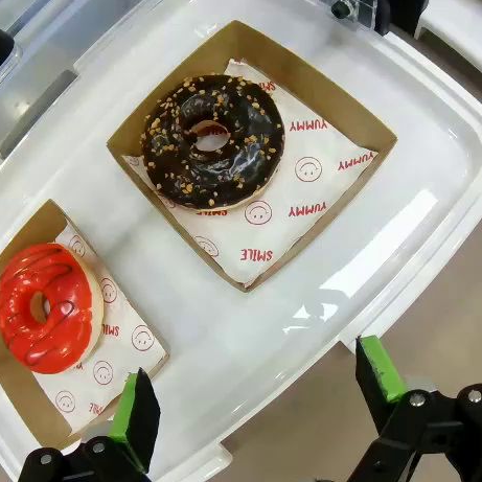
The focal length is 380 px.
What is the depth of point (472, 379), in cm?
22.1
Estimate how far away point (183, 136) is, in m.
0.247
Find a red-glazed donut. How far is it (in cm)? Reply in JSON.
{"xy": [52, 346], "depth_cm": 22.7}
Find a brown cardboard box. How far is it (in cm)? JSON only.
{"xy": [238, 41], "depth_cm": 26.2}
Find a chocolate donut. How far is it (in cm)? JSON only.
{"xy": [199, 179], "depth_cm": 23.8}
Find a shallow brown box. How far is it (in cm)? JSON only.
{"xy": [41, 417], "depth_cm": 23.6}
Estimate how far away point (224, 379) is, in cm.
23.2
